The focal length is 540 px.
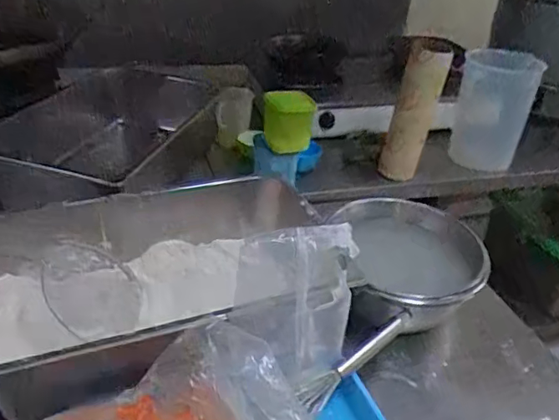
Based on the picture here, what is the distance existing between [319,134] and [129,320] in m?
0.707

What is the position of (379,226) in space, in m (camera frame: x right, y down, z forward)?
(0.189, 0.031, 1.006)

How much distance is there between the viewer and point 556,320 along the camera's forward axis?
1.956 m

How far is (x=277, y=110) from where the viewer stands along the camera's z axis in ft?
3.605

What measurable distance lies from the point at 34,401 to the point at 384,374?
1.677ft

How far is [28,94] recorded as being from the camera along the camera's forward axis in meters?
1.085

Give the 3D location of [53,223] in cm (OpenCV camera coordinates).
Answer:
(-38.8, 2.4, 94.1)

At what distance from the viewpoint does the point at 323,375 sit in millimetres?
741

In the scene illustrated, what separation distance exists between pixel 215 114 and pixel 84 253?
1.361 feet

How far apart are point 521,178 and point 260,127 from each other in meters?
0.683

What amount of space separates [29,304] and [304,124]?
1.978 ft

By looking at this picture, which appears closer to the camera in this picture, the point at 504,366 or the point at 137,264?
the point at 504,366

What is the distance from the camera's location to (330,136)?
1400mm

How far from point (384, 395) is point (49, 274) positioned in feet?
1.866

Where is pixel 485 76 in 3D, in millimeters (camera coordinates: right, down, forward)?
(486, -314, 1249)

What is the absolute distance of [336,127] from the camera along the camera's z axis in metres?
1.375

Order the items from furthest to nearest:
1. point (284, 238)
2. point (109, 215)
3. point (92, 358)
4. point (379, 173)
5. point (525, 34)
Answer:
point (525, 34), point (379, 173), point (109, 215), point (92, 358), point (284, 238)

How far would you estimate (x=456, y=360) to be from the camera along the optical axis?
0.846 metres

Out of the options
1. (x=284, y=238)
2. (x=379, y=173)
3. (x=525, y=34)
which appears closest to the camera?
(x=284, y=238)

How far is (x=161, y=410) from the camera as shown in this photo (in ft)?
2.084

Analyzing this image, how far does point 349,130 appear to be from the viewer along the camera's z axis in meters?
1.405

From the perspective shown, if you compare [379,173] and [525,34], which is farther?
[525,34]

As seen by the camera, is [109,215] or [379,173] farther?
[379,173]
